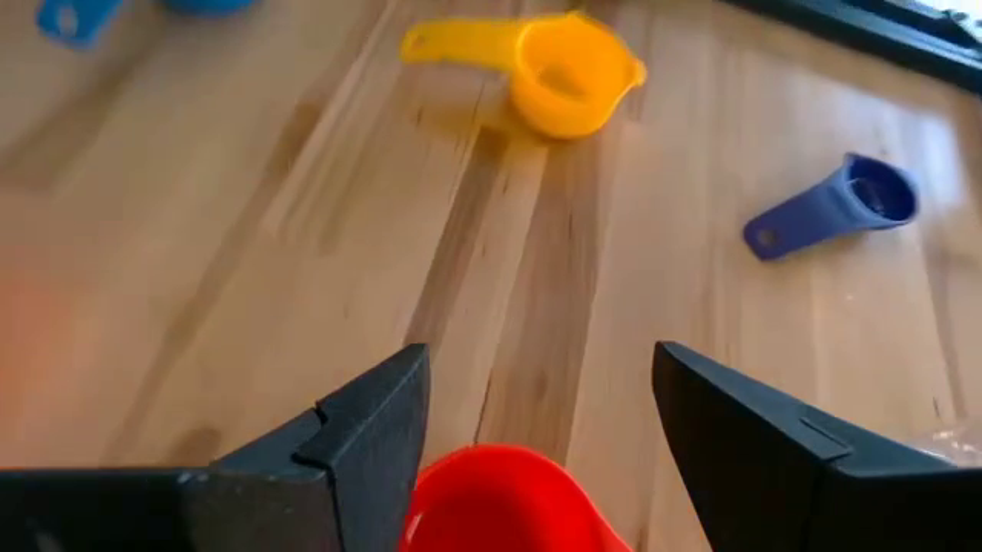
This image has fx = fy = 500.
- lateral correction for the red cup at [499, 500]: left
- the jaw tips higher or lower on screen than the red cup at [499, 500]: higher
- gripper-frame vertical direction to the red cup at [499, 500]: down
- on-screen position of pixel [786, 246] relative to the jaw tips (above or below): above
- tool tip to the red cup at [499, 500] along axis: 60 mm
